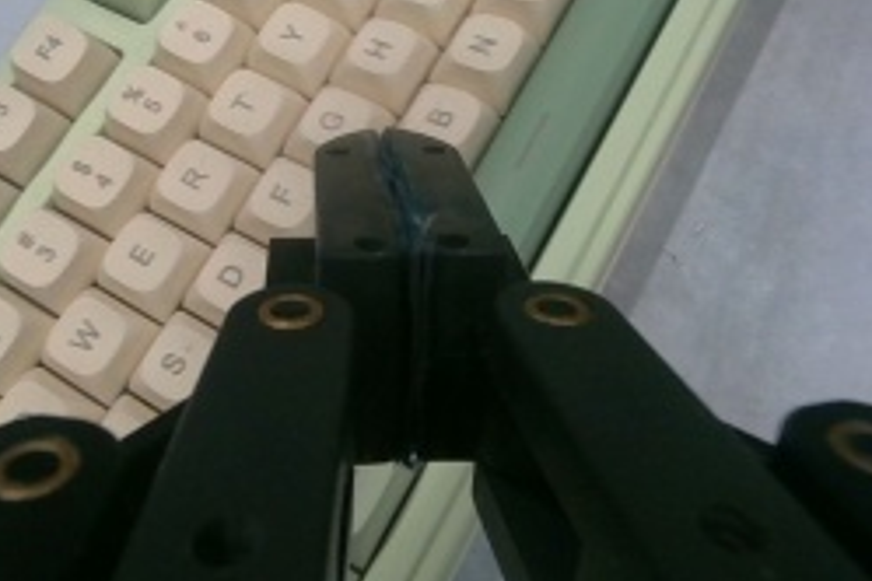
How much distance lies between the green space bar at column 590, row 71 and the cream letter key at column 246, row 117, point to point (cm)? Format: JSON Answer: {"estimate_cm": 6.9}
How wide is the cream letter key where the fingers would close on it (cm)? Format: JSON Answer: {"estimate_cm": 1.6}
What distance is the green space bar from the camera at (cm)? Format: JSON Answer: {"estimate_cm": 14.9}
